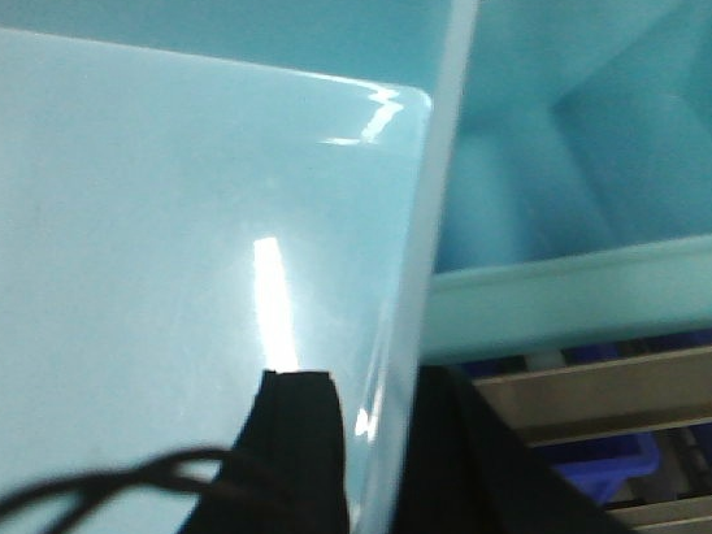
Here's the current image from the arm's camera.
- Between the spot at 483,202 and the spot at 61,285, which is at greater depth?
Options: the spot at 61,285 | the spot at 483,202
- the spot at 483,202
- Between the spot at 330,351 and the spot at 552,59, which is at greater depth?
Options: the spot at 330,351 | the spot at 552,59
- the spot at 552,59
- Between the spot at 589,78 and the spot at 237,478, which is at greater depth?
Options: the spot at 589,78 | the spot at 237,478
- the spot at 589,78
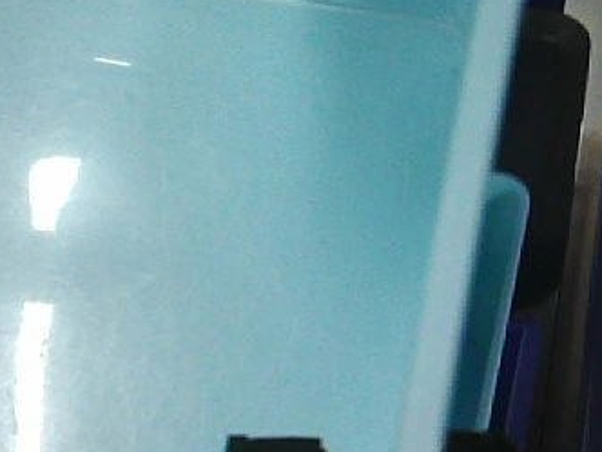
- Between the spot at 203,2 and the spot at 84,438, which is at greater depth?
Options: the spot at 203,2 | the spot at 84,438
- the spot at 203,2
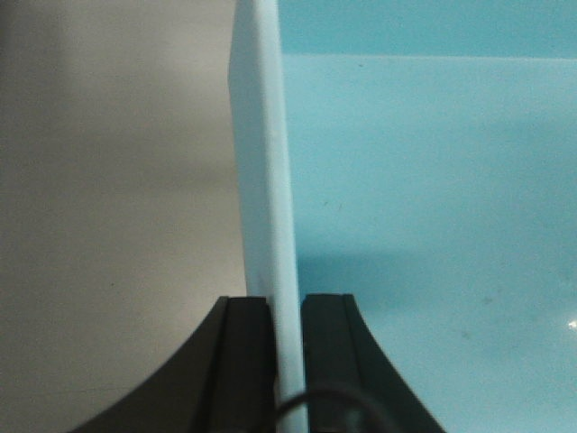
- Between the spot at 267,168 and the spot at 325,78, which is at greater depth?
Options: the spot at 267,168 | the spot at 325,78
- the spot at 325,78
